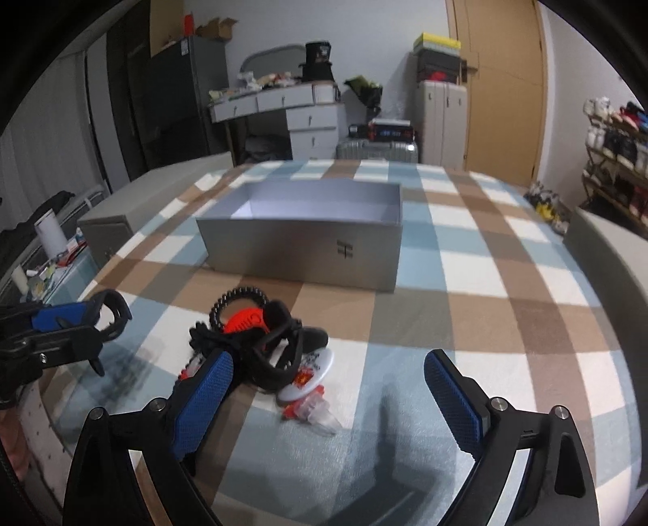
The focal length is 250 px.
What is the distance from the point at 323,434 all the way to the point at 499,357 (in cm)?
13.5

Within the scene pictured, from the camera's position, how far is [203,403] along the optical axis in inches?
2.98

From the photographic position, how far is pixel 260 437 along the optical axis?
0.404 feet

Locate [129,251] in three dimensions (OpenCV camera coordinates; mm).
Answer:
(-332, -49, 312)

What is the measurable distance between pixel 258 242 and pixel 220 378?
0.441 ft

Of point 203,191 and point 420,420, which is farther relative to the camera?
point 203,191

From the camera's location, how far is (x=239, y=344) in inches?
5.25

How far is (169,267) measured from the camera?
0.264 meters

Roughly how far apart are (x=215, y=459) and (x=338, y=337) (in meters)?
0.121

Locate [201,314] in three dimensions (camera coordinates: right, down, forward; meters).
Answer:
(-0.117, 0.030, 0.202)

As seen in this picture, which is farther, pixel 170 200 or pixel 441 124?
pixel 441 124

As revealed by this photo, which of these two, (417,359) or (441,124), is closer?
(417,359)

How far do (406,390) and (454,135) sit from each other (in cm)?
161.9

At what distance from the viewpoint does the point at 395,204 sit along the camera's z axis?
0.250 metres

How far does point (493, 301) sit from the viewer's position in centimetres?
19.0

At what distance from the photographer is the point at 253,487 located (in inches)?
3.87

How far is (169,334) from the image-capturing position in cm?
18.5

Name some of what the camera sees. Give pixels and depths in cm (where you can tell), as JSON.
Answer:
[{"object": "open grey box", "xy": [299, 252], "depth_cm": 20.2}, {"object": "black spiral tie", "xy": [238, 300]}]
